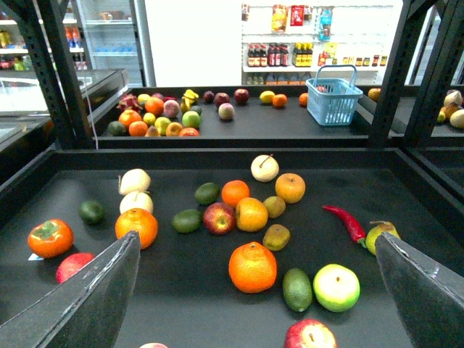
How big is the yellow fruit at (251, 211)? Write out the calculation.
Physical size ≈ 8.6 cm
Edge pixels: (251, 197), (251, 232)
Size in pixels = 232 − 197 = 35 px
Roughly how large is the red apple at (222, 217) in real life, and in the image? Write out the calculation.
Physical size ≈ 7.7 cm
Edge pixels: (203, 221), (234, 215)
Size in pixels = √((234 − 203)² + (221 − 215)²) = 32 px
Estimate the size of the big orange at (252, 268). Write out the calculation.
Physical size ≈ 9.5 cm
Edge pixels: (241, 245), (264, 290)
Size in pixels = √((264 − 241)² + (290 − 245)²) = 51 px
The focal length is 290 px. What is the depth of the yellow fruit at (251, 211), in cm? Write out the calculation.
Depth = focal length × physical size / size in pixels = 290 × 8.6 / 35 = 71.3 cm
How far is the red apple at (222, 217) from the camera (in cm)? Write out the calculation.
Depth = focal length × physical size / size in pixels = 290 × 7.7 / 32 = 69.8 cm
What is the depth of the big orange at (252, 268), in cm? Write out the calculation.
Depth = focal length × physical size / size in pixels = 290 × 9.5 / 51 = 54.0 cm
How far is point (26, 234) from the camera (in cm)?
72.6
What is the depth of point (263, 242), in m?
0.67
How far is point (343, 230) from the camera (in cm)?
73.0
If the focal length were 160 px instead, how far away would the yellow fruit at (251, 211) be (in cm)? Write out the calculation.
Depth = focal length × physical size / size in pixels = 160 × 8.6 / 35 = 39.3 cm
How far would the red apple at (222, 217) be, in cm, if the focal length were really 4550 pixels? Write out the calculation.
Depth = focal length × physical size / size in pixels = 4550 × 7.7 / 32 = 1094.8 cm
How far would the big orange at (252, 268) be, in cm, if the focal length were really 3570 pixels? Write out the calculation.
Depth = focal length × physical size / size in pixels = 3570 × 9.5 / 51 = 665.0 cm
